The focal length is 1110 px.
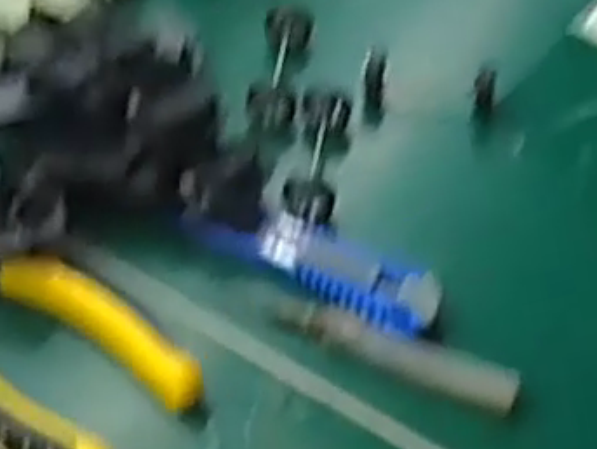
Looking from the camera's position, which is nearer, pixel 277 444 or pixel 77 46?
pixel 277 444

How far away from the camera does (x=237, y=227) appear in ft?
1.32

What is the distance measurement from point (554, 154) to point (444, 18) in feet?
1.83

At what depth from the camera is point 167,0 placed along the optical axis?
1.638 feet

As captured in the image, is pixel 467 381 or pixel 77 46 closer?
pixel 467 381

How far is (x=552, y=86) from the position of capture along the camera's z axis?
0.45m

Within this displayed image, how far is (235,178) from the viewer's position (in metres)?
0.40

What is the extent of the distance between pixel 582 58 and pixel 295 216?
0.15 meters

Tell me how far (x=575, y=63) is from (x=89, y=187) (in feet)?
0.68

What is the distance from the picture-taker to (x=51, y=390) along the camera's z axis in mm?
387

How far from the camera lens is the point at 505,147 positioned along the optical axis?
0.44 m

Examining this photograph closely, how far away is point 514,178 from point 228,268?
119 millimetres

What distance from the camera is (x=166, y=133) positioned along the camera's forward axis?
0.40 metres

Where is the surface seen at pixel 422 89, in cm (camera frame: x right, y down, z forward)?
(11.1, -12.1, 99.0)

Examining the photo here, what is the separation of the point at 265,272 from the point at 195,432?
61mm

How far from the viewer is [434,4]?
3.150 ft

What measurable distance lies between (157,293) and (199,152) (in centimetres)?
5.3

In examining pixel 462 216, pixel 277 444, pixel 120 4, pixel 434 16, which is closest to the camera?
pixel 277 444

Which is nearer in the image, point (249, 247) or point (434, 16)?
point (249, 247)

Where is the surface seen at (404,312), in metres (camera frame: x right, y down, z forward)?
(0.036, 0.030, 0.378)

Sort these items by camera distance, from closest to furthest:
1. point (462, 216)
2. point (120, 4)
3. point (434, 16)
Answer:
point (462, 216) < point (120, 4) < point (434, 16)

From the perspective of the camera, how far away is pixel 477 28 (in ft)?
3.20

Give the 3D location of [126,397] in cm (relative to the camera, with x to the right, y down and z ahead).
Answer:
(-5.8, 5.9, 38.2)
